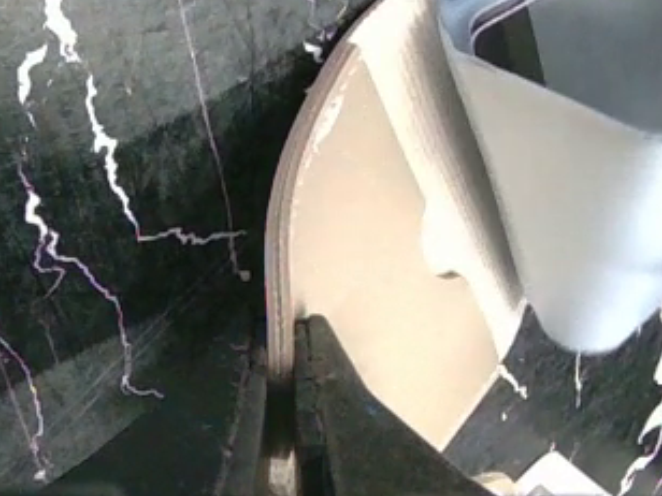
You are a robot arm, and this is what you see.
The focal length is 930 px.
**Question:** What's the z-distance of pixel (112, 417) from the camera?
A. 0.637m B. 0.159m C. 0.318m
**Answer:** B.

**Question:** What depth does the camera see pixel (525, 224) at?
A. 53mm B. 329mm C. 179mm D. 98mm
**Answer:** C.

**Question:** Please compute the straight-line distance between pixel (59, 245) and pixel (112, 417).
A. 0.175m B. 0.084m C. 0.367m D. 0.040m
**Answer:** D.

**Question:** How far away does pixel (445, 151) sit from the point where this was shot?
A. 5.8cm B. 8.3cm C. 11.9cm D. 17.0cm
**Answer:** D.

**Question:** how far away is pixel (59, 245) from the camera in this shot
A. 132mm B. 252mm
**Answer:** A.

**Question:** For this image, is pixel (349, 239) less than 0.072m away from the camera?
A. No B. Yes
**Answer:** A.

